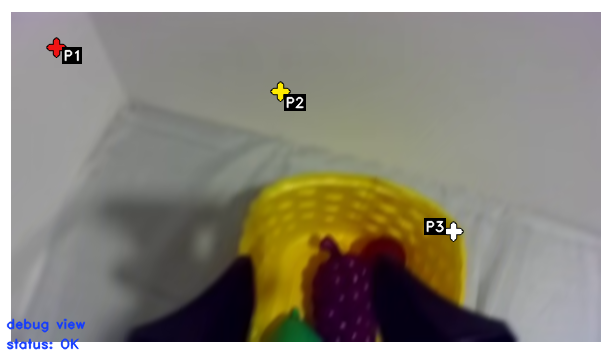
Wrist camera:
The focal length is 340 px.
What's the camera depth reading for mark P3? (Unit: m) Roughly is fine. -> 0.29 m or so.
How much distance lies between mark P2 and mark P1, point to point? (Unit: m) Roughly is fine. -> ~0.27 m
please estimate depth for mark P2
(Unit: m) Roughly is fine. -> It's 0.38 m away.
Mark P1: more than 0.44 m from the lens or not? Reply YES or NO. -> NO
